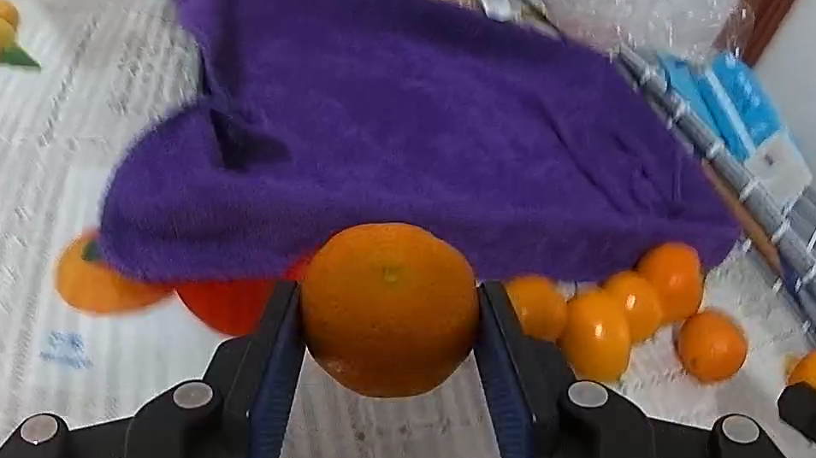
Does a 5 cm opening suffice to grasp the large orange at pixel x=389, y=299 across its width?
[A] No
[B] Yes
B
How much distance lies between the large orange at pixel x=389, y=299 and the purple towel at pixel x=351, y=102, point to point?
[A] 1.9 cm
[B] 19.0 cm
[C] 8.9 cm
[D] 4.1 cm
B
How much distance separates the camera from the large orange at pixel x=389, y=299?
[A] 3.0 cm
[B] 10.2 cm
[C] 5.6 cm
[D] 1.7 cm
B
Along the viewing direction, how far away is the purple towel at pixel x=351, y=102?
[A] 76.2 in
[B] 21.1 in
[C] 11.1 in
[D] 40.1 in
C
